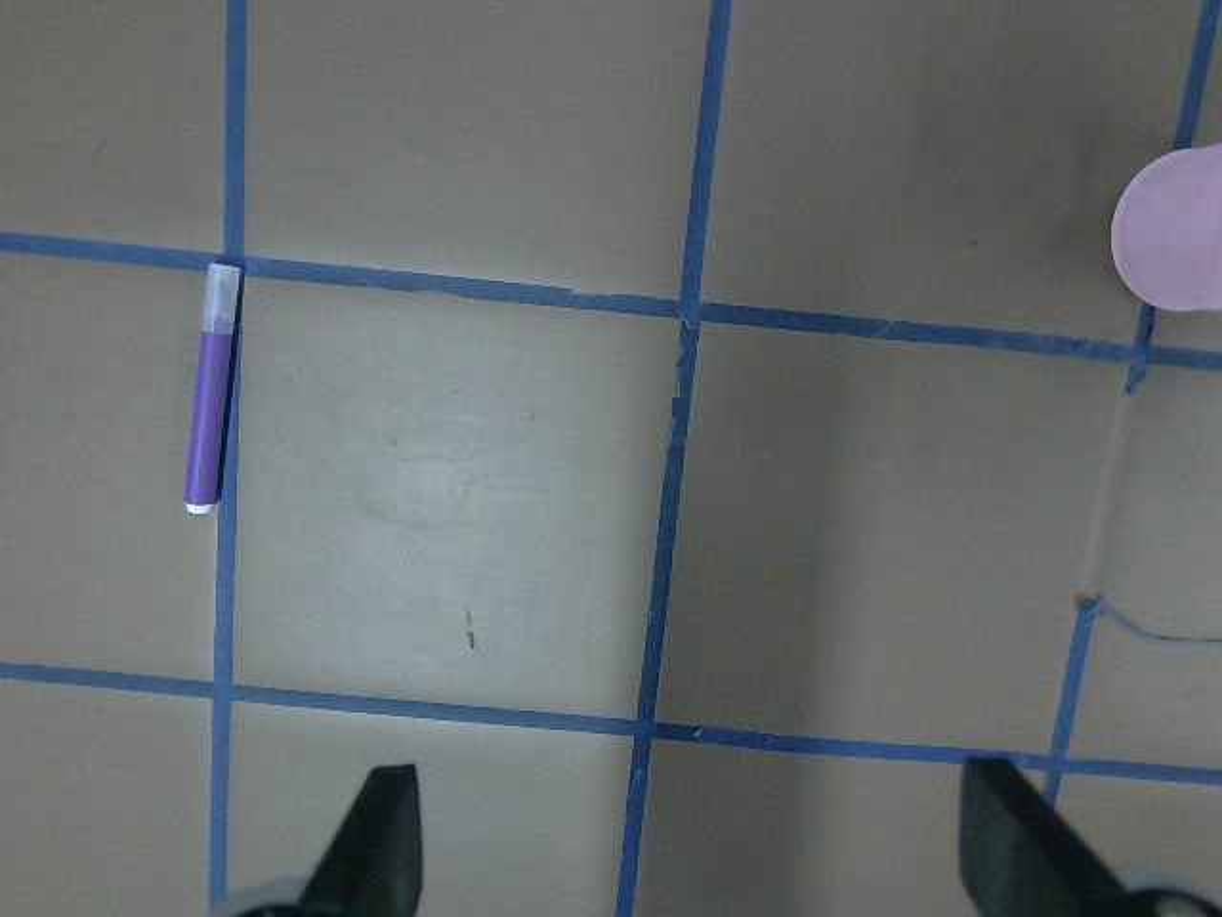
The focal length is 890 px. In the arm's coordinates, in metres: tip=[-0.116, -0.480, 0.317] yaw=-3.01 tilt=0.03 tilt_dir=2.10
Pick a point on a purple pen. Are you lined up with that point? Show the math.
Purple pen: at (201, 491)
Spot straight below the gripper: (637, 484)
Gap right in the picture: about -0.234 m
Gap up in the picture: about 0.004 m
Picture right, in the arm's axes = (cos(yaw), sin(yaw)) = (cos(-3.01), sin(-3.01)) = (-0.991, -0.131)
Picture up, in the arm's axes = (-sin(yaw), cos(yaw)) = (0.131, -0.991)
Move = gap right * picture right + gap up * picture up = -0.234 * (-0.991, -0.131) + 0.004 * (0.131, -0.991) = (0.232, 0.027) m
Goal = tip + move = (-0.116, -0.480) + (0.232, 0.027) = (0.116, -0.453) m
Distance to move = sqrt(0.232^2 + 0.027^2) = 0.234 m
Lined up (within 0.02 m)? 0.234 >= 0.02, so no
